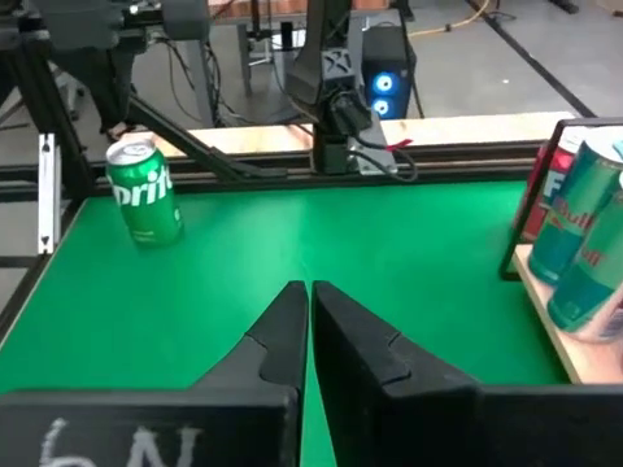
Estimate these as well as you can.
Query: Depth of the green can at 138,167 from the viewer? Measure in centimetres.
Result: 43.9 cm
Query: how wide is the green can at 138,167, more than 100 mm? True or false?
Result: False
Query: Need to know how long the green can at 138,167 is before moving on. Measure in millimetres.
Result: 125 mm
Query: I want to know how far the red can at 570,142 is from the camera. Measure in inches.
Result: 13.2 in
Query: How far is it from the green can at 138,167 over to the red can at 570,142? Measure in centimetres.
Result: 39.3 cm
